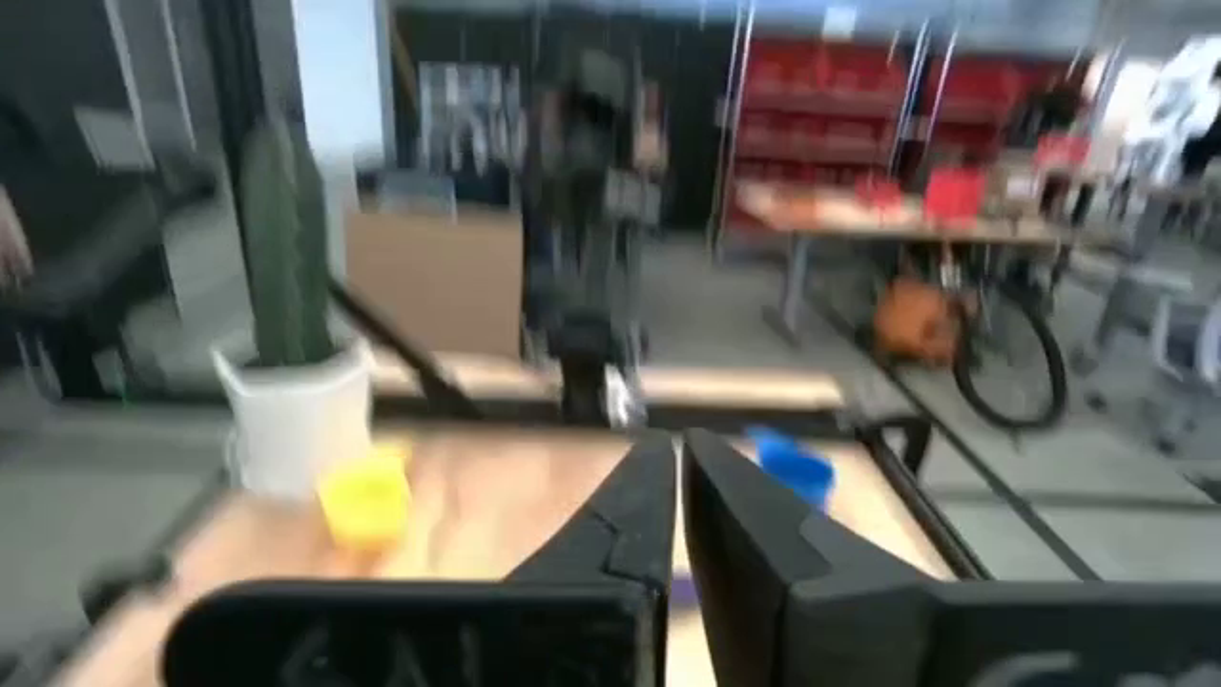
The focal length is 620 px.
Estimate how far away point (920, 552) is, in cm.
60.4
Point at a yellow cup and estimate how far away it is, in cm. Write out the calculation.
Location: (363, 487)
Edges: (319, 498), (409, 498)
Apparent size = 409 - 319 = 90 px
Real size ≈ 8.0 cm
Depth = focal length × real size / apparent size = 620 × 8.0 / 90 = 55.1 cm
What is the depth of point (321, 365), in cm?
59.1
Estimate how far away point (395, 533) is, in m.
0.577
